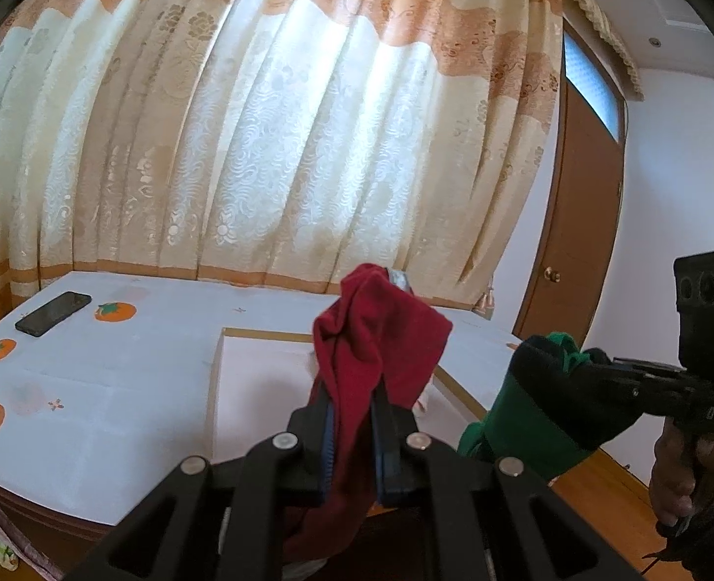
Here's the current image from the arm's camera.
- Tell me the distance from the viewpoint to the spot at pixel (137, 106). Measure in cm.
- Its depth is about 40.3 centimeters.
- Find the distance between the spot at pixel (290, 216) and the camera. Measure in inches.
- About 24.9 inches.
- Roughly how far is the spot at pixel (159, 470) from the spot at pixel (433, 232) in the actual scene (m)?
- Best guess: 0.758 meters.
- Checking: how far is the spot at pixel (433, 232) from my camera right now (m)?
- Its depth is about 0.768 meters.
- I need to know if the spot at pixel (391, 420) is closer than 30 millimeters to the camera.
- No.
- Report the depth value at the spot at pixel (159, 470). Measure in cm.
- Depth: 16.7 centimeters.
